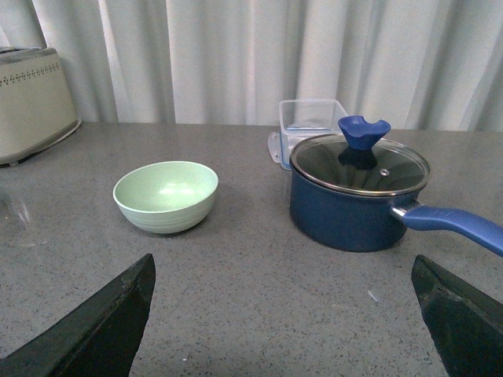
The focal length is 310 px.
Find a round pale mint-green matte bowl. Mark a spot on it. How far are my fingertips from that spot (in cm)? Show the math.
Where the fingertips would meet: at (276, 262), depth ~ 10.0 cm
Round pale mint-green matte bowl: at (167, 196), depth ~ 46.5 cm
Forward = object depth - fingertip depth = 46.5 - 10.0 = 36.5 cm
Right of the fingertips ~ -13.4 cm
Down from the fingertips ~ -1.5 cm
Total distance = sqrt(forward**2 + right**2 + down**2) = sqrt(36.5**2 + (-13.4)**2 + (-1.5)**2) = 38.9 cm
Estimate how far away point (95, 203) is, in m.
0.470
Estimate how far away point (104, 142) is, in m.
0.678
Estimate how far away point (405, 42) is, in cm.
65.2
